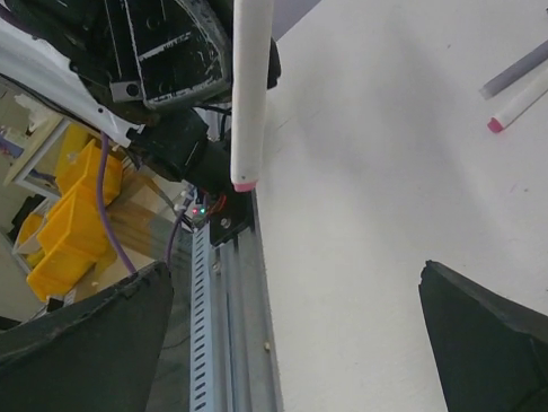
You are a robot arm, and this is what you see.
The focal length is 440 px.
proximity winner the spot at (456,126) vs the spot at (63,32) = spot at (63,32)
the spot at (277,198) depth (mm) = 516
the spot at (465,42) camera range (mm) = 420
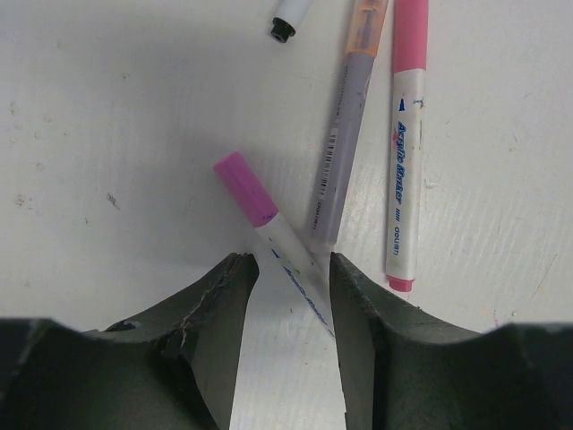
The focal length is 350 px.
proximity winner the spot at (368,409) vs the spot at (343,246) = spot at (368,409)
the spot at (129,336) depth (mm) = 61
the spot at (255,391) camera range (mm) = 164
